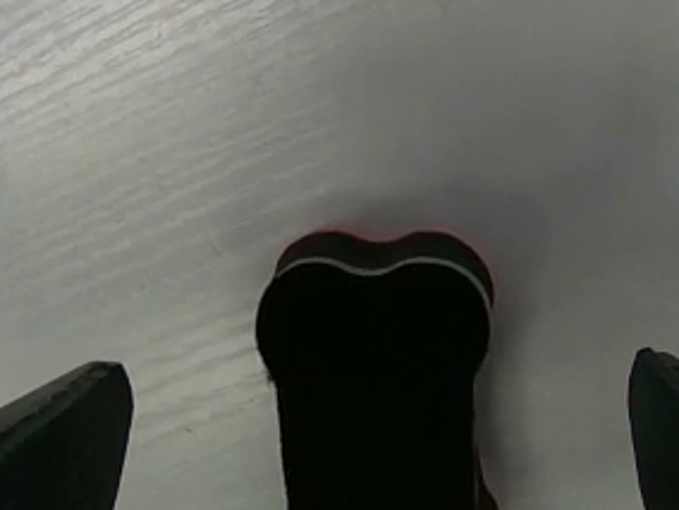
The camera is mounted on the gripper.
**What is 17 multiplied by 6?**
It is 102

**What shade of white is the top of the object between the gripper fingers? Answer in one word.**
Black

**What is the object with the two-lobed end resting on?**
A pale, grained surface

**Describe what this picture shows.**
A dark object with a rounded, two-lobed end lies on a pale grained surface between two dark gripper fingers.

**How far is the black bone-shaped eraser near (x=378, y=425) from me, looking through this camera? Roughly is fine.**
I'd say 17 cm.

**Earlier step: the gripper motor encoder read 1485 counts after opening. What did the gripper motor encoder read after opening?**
The encoder read 1485 counts.

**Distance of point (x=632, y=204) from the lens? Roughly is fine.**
Approximately 16 cm.

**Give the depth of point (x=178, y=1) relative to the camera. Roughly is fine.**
Roughly 16 cm from the viewpoint.

